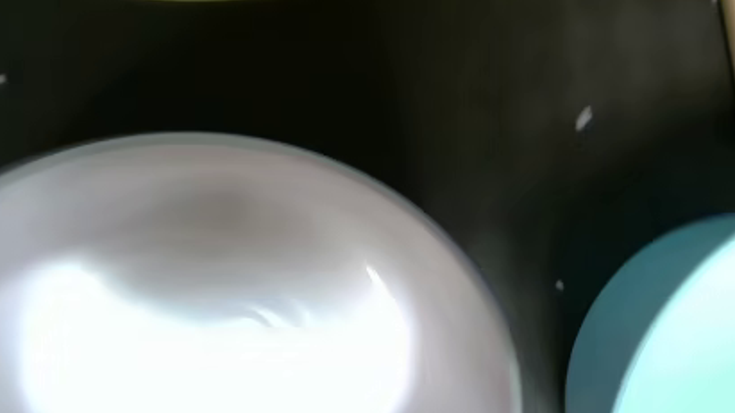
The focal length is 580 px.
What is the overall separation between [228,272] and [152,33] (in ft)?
0.194

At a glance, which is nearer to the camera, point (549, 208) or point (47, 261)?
point (47, 261)

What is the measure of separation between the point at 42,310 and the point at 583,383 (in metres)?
0.129

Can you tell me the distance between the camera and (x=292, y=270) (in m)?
0.139

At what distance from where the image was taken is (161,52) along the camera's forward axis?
14.6cm

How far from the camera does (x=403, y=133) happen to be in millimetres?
153

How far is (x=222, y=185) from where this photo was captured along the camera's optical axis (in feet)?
0.436

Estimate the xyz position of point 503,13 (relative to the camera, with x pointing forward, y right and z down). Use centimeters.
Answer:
(15.3, 3.6, -5.0)

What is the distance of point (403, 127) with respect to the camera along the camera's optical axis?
0.153 metres

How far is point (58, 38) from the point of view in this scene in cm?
14.3

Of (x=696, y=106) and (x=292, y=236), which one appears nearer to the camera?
(x=292, y=236)

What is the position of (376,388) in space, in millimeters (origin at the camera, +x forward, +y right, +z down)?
(144, 2, 46)

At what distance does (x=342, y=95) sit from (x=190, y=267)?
2.20 inches

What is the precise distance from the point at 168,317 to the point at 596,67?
0.419ft

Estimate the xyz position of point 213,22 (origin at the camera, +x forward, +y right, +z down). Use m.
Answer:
(0.146, -0.036, -0.044)

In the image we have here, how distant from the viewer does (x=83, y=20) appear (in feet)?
0.470

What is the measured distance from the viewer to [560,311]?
0.533ft

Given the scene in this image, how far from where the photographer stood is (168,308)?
5.44 inches

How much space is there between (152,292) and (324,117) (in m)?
0.059

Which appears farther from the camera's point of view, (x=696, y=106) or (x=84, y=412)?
(x=696, y=106)

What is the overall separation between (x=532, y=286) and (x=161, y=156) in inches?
3.98
